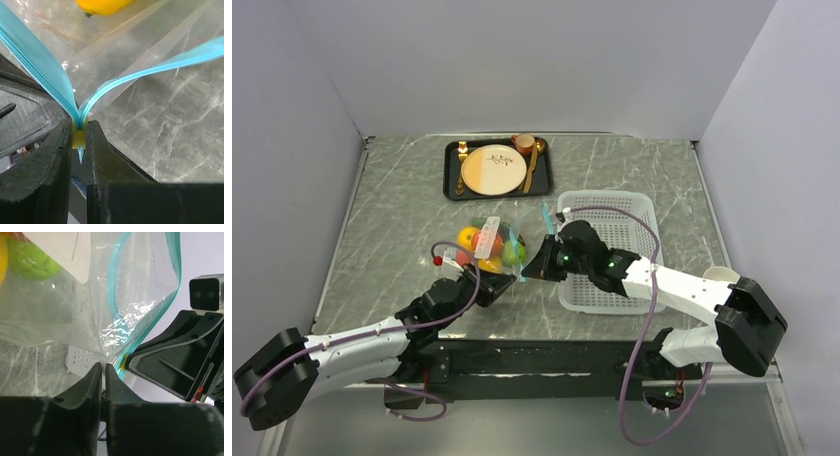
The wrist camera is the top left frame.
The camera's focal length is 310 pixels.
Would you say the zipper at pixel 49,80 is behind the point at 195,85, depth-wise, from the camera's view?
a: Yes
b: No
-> b
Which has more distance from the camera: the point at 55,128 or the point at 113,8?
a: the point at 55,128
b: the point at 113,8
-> b
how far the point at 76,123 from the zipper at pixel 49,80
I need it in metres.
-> 0.023 m
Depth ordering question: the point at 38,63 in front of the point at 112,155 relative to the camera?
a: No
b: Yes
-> a
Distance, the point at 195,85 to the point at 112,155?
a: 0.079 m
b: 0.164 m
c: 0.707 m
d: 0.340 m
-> b
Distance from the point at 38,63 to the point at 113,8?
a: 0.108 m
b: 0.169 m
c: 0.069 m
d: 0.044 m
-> a
